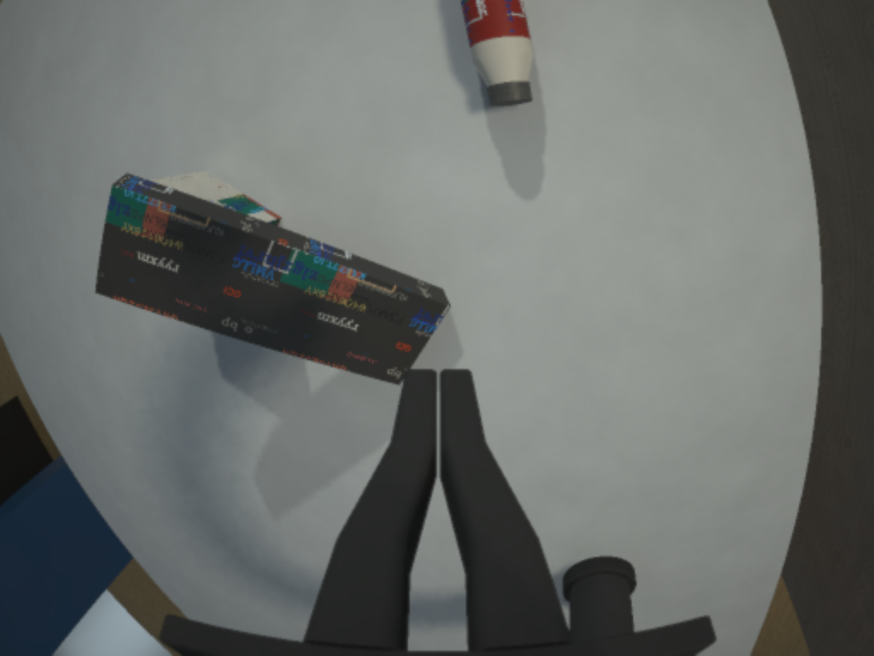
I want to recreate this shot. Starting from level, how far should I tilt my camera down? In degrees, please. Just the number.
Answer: 65
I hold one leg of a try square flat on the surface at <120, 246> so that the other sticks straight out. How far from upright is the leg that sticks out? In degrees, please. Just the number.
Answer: 29
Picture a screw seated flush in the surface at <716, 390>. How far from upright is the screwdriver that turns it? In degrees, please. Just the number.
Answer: 0
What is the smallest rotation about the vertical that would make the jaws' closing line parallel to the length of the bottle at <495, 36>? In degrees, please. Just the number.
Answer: 80
